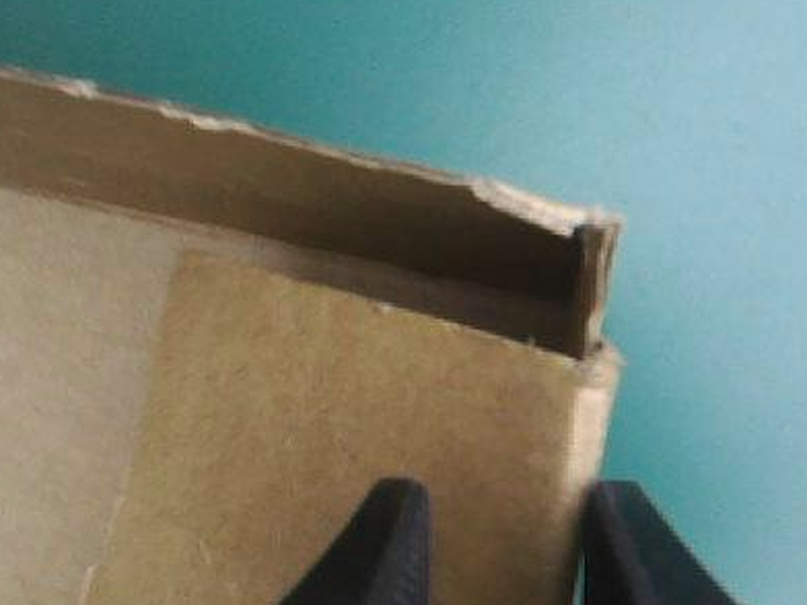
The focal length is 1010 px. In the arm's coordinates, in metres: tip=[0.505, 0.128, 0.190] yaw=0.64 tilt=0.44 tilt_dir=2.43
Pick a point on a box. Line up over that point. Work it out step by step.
Box: pixel (147, 334)
Where the gripper would land: (505, 552)
Offset right in the image ≈ -0.086 m
Offset up in the image ≈ 0.027 m
Image right, in the arm's axes = (cos(yaw), sin(yaw)) = (cos(0.64), sin(0.64)) = (0.802, 0.597)
Image up, in the arm's axes = (-sin(yaw), cos(yaw)) = (-0.597, 0.802)
Move = offset right * image right + offset up * image up = -0.086 * (0.802, 0.597) + 0.027 * (-0.597, 0.802) = (-0.085, -0.030) m
New position = tip + move = (0.505, 0.128) + (-0.085, -0.030) = (0.420, 0.098) m
Length of the move = sqrt((-0.085)^2 + (-0.030)^2) = 0.090 m
Already lined up (within 0.02 m)? 0.090 >= 0.02, so no
